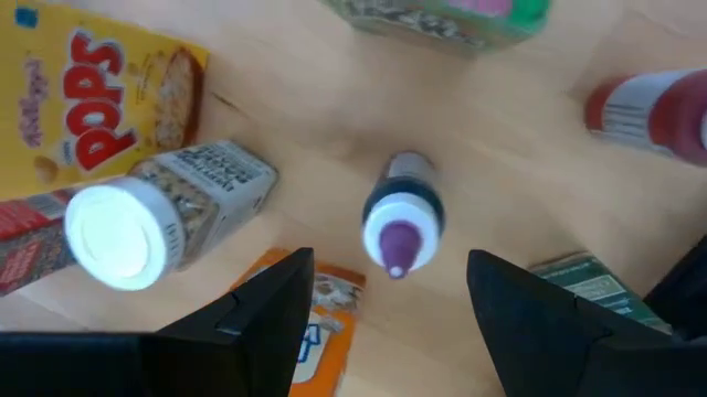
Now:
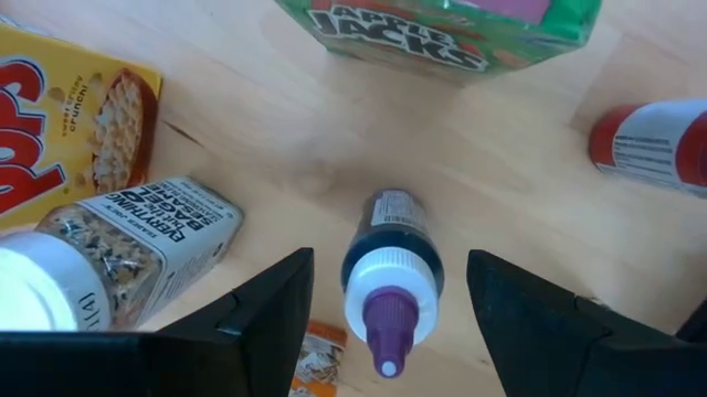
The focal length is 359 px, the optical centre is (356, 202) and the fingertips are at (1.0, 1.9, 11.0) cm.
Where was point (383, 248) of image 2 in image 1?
[396, 193]
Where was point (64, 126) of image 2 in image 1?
[137, 96]
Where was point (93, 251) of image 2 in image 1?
[169, 194]
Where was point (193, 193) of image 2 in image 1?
[236, 153]
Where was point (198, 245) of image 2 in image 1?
[243, 196]
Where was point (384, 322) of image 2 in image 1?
[395, 242]
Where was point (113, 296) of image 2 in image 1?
[185, 229]
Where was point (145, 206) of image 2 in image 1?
[201, 162]
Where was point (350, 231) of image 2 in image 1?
[369, 187]
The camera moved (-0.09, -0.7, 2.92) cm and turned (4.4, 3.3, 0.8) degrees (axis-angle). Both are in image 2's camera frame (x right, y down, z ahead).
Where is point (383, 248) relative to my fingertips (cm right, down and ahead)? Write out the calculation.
Same point in image 1: (396, 193)
Lens distortion: small
With the camera's turn undone = (396, 193) rotated by (-4.4, -3.3, -0.8) degrees = (375, 220)
Disparity in y = 220 - 248 = -28 px
Pixels from centre = 220 - 202 = 18 px
Depth = (focal length × move down - pixels from centre × move ahead) / disparity = (359 × (-0.7) - 18 × 2.92) / (-28) = (-251.3 - 52.56) / (-28) = -303.86 / (-28) = 10.9 cm
Right of the camera = (x - centre x) × depth / focal length = (383 - 356) × 10.9 / 359 = 0.8 cm
Down from the camera = (y - centre y) × depth / focal length = (248 - 202) × 10.9 / 359 = 1.4 cm
From the fingertips = (right, down, depth) - fingertips = (0.8, 1.4, 10.9) - (1.0, 1.9, 11.0) = (-0.2, -0.5, -0.1) cm
Would closing now pinch that exact spot? yes
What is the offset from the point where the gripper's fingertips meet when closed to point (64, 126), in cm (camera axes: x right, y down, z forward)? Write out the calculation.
Same point in image 1: (137, 96)
Lens distortion: small
With the camera's turn undone = (137, 96) rotated by (-4.4, -3.3, -0.8) degrees = (111, 125)
Disparity in x = 111 - 64 = 47 px
Pixels from centre = 111 - 356 = -245 px
Depth = (focal length × move right - pixels from centre × move ahead) / disparity = (359 × (-0.09) - (-245) × 2.92) / 47 = (-32.31 - (-715.4)) / 47 = 683.09 / 47 = 14.5 cm
Right of the camera ≈ -12.0 cm
Down from the camera ≈ -3.1 cm
From the fingertips = (right, down, depth) - fingertips = (-12.0, -3.1, 14.5) - (1.0, 1.9, 11.0) = (-13.0, -5.0, 3.5) cm
Would closing now pinch that exact spot? no
